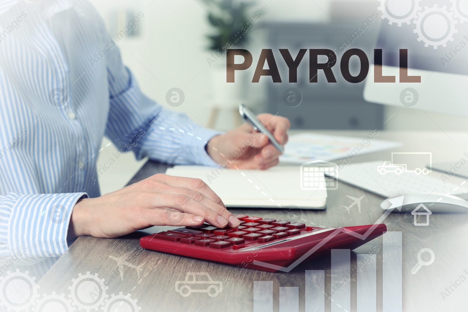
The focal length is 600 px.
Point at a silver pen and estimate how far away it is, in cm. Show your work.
Location: (258, 126)
Edges: (238, 105), (284, 153)
Apparent size = sqrt((284 - 238)^2 + (153 - 105)^2) = 66 px
True size: about 8.9 cm
Distance = focal length * true size / apparent size = 600 * 8.9 / 66 = 80.9 cm
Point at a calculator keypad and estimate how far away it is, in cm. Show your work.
Location: (235, 234)
Edges: (155, 237), (319, 229)
Apparent size = sqrt((319 - 155)^2 + (237 - 229)^2) = 164 px
True size: about 14.5 cm
Distance = focal length * true size / apparent size = 600 * 14.5 / 164 = 53.0 cm
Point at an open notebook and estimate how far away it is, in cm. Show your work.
Location: (255, 186)
Edges: (165, 172), (325, 198)
Apparent size = sqrt((325 - 165)^2 + (198 - 172)^2) = 162 px
True size: about 19.1 cm
Distance = focal length * true size / apparent size = 600 * 19.1 / 162 = 70.7 cm
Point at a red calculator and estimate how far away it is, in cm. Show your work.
Location: (259, 243)
Edges: (140, 244), (385, 231)
Apparent size = sqrt((385 - 140)^2 + (244 - 231)^2) = 245 px
True size: about 20.9 cm
Distance = focal length * true size / apparent size = 600 * 20.9 / 245 = 51.2 cm
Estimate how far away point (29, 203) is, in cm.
59.7
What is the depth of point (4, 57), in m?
0.711
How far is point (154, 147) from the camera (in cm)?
94.2
